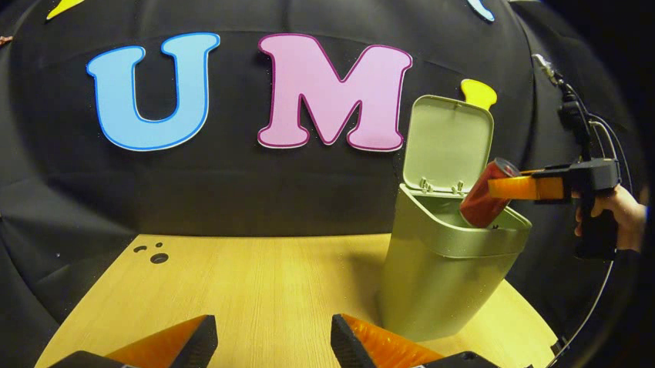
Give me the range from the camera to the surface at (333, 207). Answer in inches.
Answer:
Around 25.8 inches.
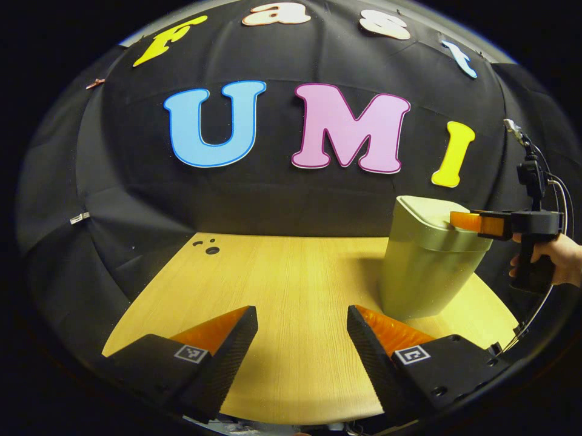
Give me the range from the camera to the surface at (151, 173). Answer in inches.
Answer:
Around 21.3 inches.
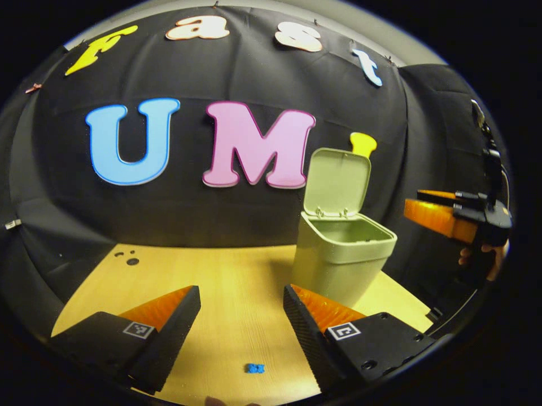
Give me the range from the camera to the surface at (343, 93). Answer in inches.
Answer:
Around 20.9 inches.
